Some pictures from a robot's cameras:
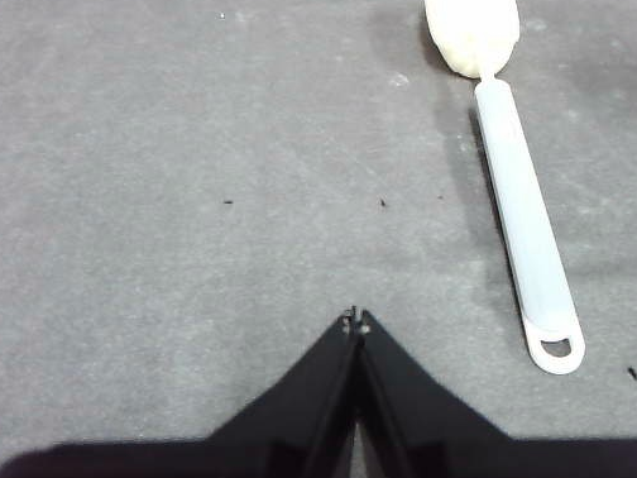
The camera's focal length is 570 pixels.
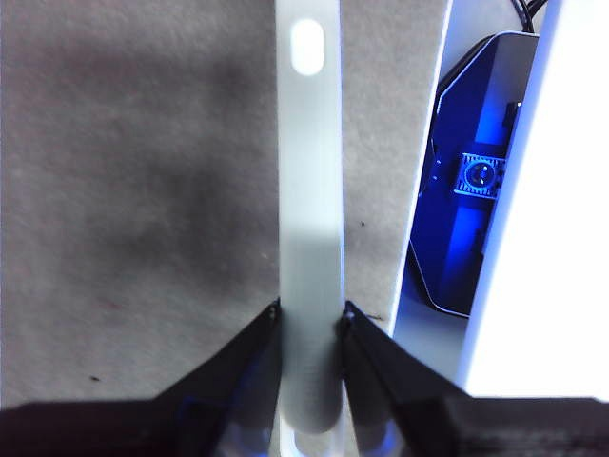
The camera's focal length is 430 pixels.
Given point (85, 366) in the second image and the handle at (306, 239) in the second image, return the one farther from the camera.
Point (85, 366) in the second image
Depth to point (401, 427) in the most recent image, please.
About 7.5 centimetres
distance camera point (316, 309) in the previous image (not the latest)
About 22.8 centimetres
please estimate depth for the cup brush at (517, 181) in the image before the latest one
About 25.2 centimetres
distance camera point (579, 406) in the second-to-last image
About 19.7 centimetres
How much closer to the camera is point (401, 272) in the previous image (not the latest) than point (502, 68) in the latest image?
61.8 centimetres
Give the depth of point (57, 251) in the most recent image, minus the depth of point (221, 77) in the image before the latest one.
-10.9 centimetres
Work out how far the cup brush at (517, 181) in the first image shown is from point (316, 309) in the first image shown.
About 10.7 centimetres
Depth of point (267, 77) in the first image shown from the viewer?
About 34.8 centimetres
